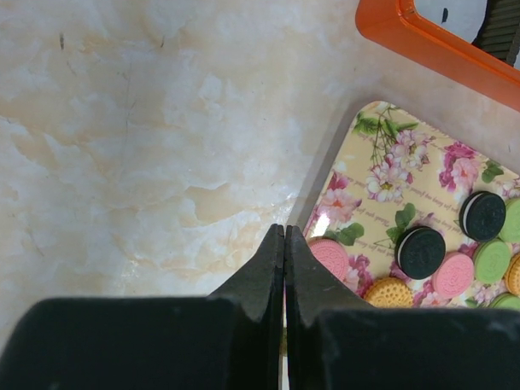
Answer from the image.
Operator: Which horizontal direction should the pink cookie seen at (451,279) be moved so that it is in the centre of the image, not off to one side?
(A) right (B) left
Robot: (B)
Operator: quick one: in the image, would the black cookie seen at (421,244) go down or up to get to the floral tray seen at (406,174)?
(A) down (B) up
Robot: (B)
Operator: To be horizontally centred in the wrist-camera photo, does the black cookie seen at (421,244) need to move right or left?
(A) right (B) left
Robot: (B)
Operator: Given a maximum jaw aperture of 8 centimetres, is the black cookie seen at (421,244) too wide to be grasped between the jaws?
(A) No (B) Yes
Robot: (A)
